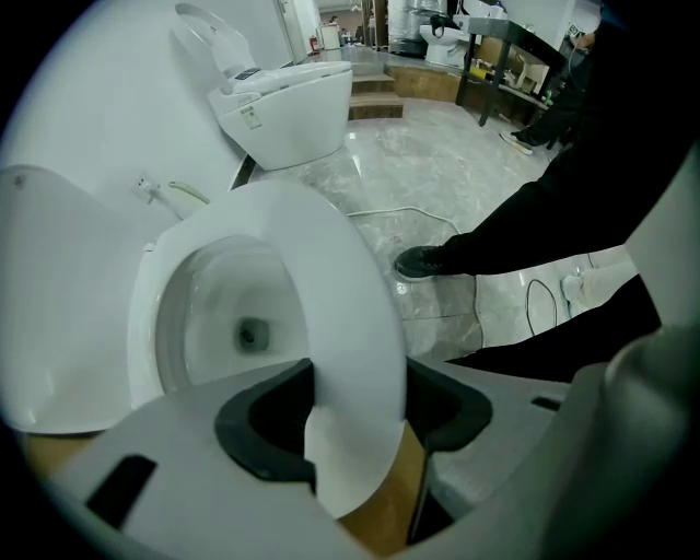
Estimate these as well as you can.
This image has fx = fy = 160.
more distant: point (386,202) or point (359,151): point (359,151)
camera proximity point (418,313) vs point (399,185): point (418,313)
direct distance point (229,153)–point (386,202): 34 inches
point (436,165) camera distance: 27 inches
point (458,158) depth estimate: 27 inches
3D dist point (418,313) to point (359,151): 34 inches
